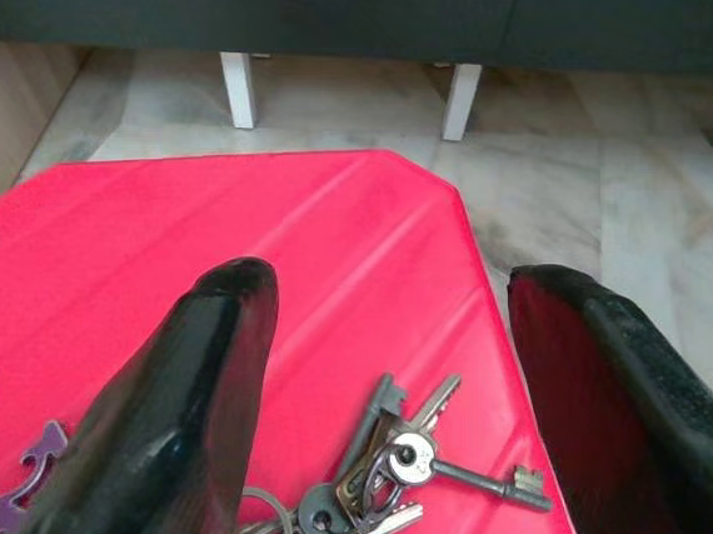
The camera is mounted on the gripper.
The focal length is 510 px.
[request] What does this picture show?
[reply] Two dark gripper fingers reach over a bright pinkish-red surface with a bunch of metal keys and a purple object on it, with a pale floor and white legs under a dark piece of furniture in the background.
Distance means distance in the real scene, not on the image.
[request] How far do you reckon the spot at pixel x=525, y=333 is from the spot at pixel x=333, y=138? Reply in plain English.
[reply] My estimate is 34.8 in.
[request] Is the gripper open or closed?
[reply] The gripper is open.
